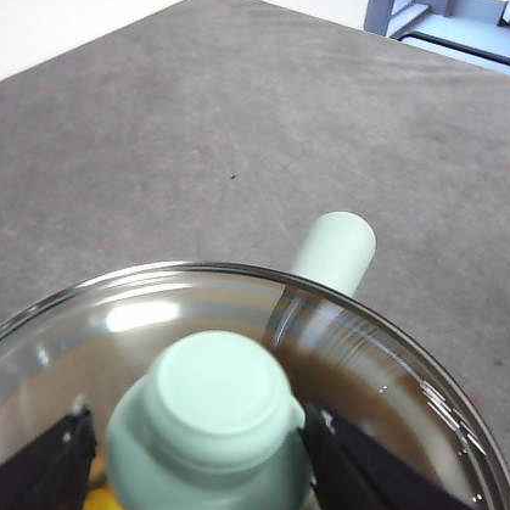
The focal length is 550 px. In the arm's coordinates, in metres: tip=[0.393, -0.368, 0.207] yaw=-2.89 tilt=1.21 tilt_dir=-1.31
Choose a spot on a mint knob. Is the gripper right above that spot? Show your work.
Mint knob: pixel (211, 422)
Where the gripper would land: (205, 421)
Error right in the picture ≈ 0.001 m
Error up in the picture ≈ -0.011 m
Picture right, in the arm's axes = (cos(yaw), sin(yaw)) = (cos(-2.89), sin(-2.89)) = (-0.969, -0.249)
Picture up, in the arm's axes = (-sin(yaw), cos(yaw)) = (0.249, -0.969)
Move = error right * picture right + error up * picture up = 0.001 * (-0.969, -0.249) + (-0.011) * (0.249, -0.969) = (-0.004, 0.010) m
Target = tip + move = (0.393, -0.368) + (-0.004, 0.010) = (0.389, -0.358) m
Distance to move = sqrt((-0.004)^2 + 0.010^2) = 0.011 m
Lined up (within 0.02 m)? 0.011 < 0.02, so yes
